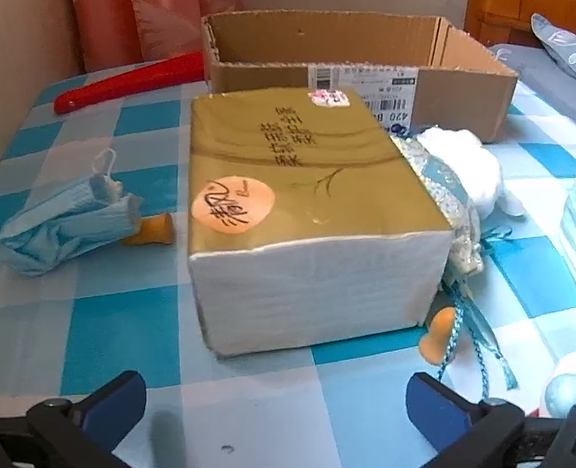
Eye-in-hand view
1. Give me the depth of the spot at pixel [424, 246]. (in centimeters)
15.2 cm
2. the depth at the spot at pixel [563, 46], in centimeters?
88.1 cm
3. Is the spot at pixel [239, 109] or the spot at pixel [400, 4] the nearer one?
The spot at pixel [239, 109]
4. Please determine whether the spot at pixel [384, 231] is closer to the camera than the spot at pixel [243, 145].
Yes
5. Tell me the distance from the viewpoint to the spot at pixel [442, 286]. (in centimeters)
19.0 cm
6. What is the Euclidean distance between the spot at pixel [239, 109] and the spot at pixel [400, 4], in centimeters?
112.7 cm
